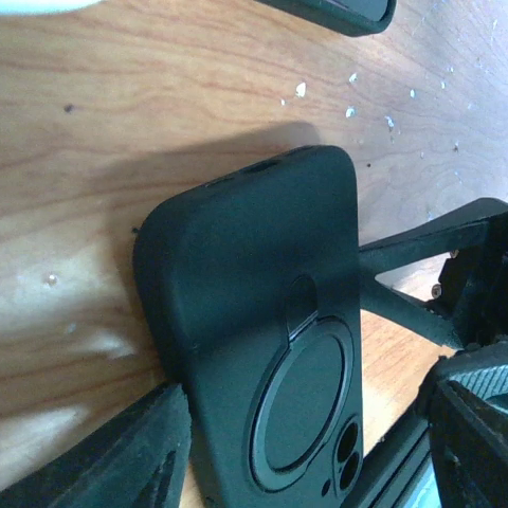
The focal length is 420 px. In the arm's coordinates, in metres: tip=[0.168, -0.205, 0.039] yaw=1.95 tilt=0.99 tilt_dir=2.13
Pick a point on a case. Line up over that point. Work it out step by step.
Case: pixel (275, 307)
Where the gripper would land: (251, 382)
Gap right in the picture ≈ 0.010 m
Gap up in the picture ≈ 0.017 m
Picture right, in the arm's axes = (cos(yaw), sin(yaw)) = (cos(1.95), sin(1.95)) = (-0.370, 0.929)
Picture up, in the arm's axes = (-sin(yaw), cos(yaw)) = (-0.929, -0.370)
Move = gap right × picture right + gap up × picture up = 0.010 × (-0.370, 0.929) + 0.017 × (-0.929, -0.370) = (-0.019, 0.003) m
New position = tip + move = (0.168, -0.205) + (-0.019, 0.003) = (0.149, -0.202) m
Length of the move = √((-0.019)² + 0.003²) = 0.019 m
Lined up before moving (within 0.02 m)? 0.019 < 0.02, so yes
